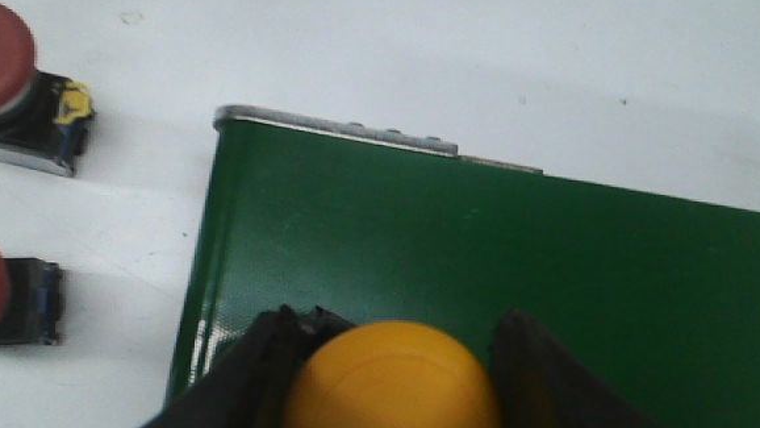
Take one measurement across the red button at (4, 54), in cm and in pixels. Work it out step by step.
True size: about 2.9 cm
Endpoints: (4, 7), (4, 104)
Size in pixels = 104 - 7 = 97 px
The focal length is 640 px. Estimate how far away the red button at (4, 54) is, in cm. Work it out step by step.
Distance from the camera = focal length * true size / size in pixels = 640 * 2.9 / 97 = 19.1 cm
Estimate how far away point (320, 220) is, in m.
0.204
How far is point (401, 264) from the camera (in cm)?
20.7
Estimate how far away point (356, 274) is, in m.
0.203
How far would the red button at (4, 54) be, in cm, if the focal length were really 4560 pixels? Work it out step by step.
Distance from the camera = focal length * true size / size in pixels = 4560 * 2.9 / 97 = 136.3 cm
